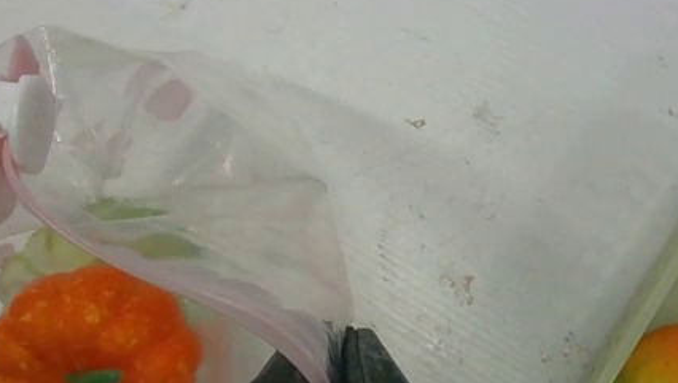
From the camera, how far is point (465, 267)?
[A] 0.139 metres [B] 0.227 metres [C] 0.605 metres [D] 0.370 metres
=> [D] 0.370 metres
depth from camera for point (575, 140)
[A] 0.385 metres [B] 0.177 metres [C] 0.038 metres [D] 0.082 metres
=> [A] 0.385 metres
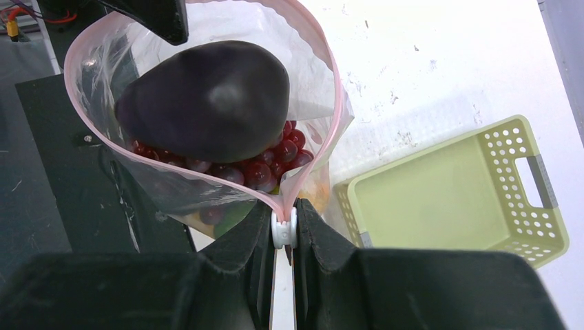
From the camera, how far is point (264, 61)?
[A] 0.242 metres [B] 0.161 metres [C] 0.363 metres
=> [B] 0.161 metres
depth from camera for point (96, 201)
[A] 0.368 metres [B] 0.209 metres
=> [A] 0.368 metres
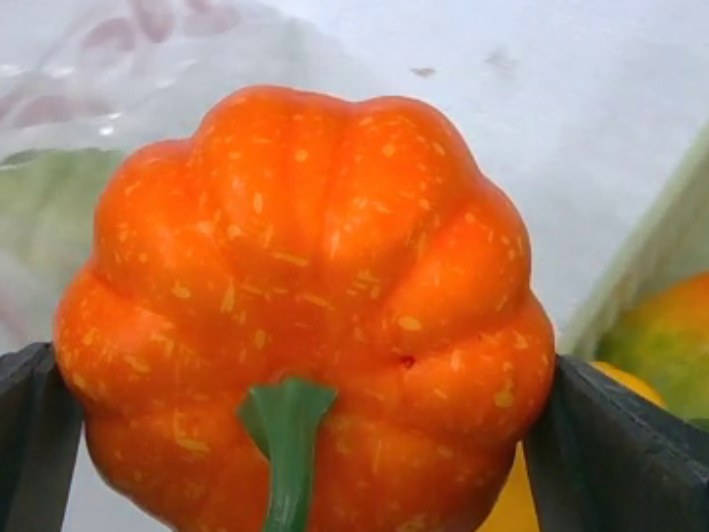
From the camera, how far is point (692, 466)?
[A] 0.054 metres [B] 0.092 metres [C] 0.266 metres [D] 0.156 metres
=> [B] 0.092 metres
depth from camera for point (467, 282)
[A] 0.027 metres [B] 0.057 metres [C] 0.120 metres [D] 0.253 metres
=> [C] 0.120 metres
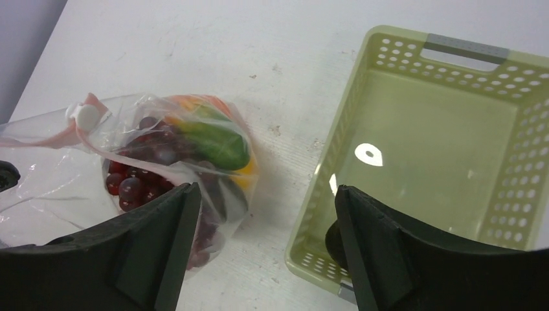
From the camera, how far is point (320, 118)?
[A] 0.191 metres [B] 0.401 metres [C] 0.844 metres
=> [B] 0.401 metres
depth from camera for point (260, 141)
[A] 0.416 metres [B] 0.770 metres [C] 0.225 metres
=> [A] 0.416 metres
